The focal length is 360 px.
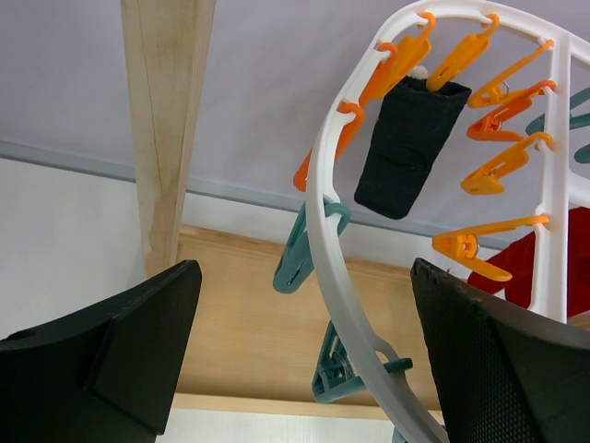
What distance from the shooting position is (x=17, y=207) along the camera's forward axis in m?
0.500

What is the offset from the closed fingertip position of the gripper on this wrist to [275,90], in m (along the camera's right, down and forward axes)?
(-0.031, -0.177, 0.285)

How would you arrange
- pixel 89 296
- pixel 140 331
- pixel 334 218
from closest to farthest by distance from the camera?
pixel 140 331 < pixel 334 218 < pixel 89 296

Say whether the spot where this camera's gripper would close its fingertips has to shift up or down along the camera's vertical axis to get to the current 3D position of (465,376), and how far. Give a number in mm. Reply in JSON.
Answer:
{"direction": "down", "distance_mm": 23}

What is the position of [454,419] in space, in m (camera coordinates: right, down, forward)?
(0.046, 0.058, 0.105)

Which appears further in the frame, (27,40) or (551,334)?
(27,40)

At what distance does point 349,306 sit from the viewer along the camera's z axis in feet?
0.421

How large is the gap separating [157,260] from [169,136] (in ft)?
0.434

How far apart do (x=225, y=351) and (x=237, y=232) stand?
7.39 inches

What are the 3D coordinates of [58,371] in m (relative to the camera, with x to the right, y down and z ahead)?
(-0.046, 0.028, 0.068)

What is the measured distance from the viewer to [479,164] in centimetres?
55.8

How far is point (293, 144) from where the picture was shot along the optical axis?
0.527 m

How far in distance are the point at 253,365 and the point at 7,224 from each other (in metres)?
0.392

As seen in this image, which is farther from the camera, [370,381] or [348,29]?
[348,29]

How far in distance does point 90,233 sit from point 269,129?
30.0 cm

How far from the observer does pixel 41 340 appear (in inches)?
2.76

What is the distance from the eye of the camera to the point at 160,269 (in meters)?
0.245

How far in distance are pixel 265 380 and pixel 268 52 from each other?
43.0cm

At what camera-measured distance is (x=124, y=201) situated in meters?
0.554

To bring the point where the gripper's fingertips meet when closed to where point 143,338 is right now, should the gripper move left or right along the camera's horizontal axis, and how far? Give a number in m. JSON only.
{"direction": "left", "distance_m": 0.045}

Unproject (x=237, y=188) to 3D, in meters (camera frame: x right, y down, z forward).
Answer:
(-0.111, -0.059, 0.639)

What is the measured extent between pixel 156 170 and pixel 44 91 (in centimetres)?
43.1

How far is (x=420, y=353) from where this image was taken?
0.615 meters

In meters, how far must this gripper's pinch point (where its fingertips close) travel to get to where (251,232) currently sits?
0.464

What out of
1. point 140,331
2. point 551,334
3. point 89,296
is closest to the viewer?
point 551,334

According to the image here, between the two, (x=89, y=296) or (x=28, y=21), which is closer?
(x=28, y=21)

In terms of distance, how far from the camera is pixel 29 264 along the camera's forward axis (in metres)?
0.478
